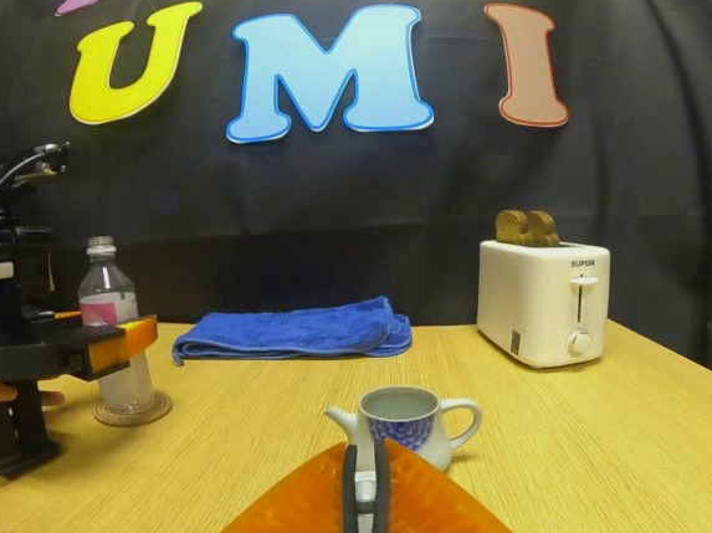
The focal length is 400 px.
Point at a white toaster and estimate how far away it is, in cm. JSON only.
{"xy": [546, 298], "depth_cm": 42.7}
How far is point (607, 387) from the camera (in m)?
0.371
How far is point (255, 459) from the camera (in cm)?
29.0
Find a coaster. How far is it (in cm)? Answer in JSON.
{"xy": [134, 411], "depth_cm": 34.4}
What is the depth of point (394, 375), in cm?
46.9
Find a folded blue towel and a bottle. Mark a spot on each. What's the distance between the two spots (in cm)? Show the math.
Folded blue towel: at (297, 327), depth ≈ 58.1 cm
Bottle: at (106, 308), depth ≈ 31.8 cm
Difference across the image ≈ 15.5 cm
Depth difference = 58.1 - 31.8 = 26.3 cm
Distance = sqrt(difference across the image^2 + depth difference^2) = sqrt(15.5^2 + 26.3^2) = 30.5 cm
